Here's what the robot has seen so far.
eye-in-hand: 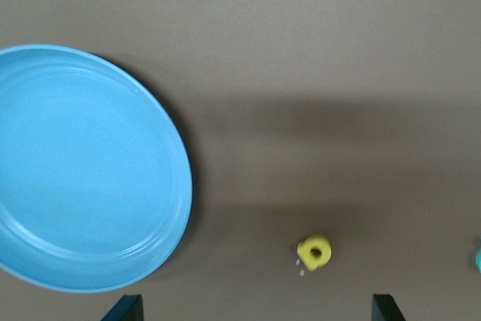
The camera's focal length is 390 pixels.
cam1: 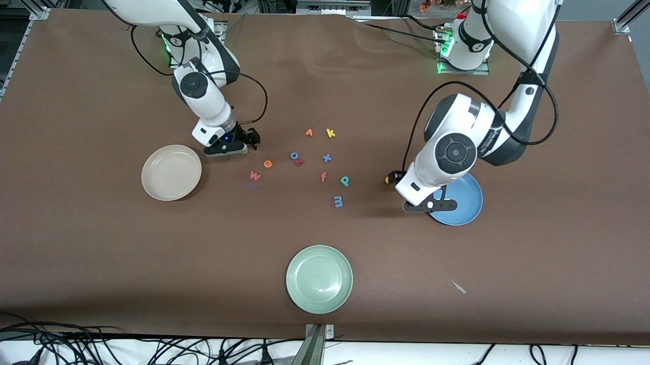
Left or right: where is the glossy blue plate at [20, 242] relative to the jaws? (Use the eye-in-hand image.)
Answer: I'm going with left.
